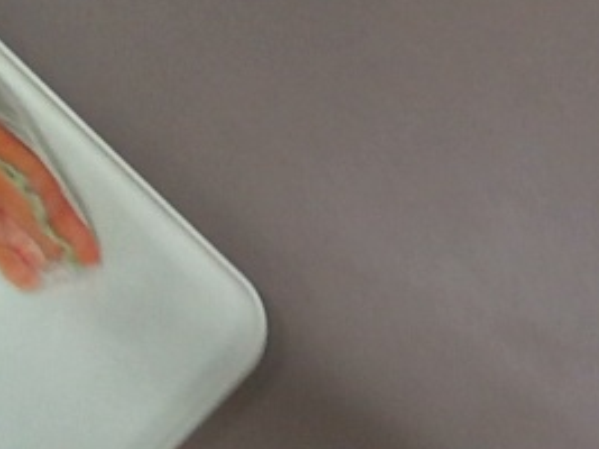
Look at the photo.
distance camera to point (438,135) = 46 cm
depth reading for point (364,340) = 46 cm
sensor-to-point (591,61) distance = 45 cm
point (169,135) depth (from camera) = 48 cm
point (263,1) camera depth = 48 cm
measured depth of point (115,173) = 48 cm
point (198,385) camera range = 46 cm
